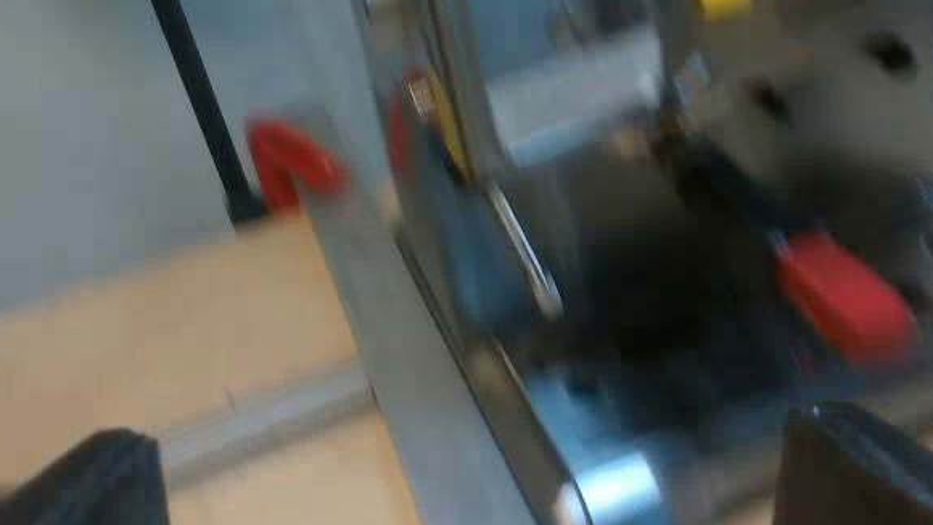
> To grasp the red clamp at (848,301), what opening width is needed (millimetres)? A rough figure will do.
27 mm
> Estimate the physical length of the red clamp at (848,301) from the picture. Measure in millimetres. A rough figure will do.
54 mm
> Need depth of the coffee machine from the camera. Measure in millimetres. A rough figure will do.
381 mm
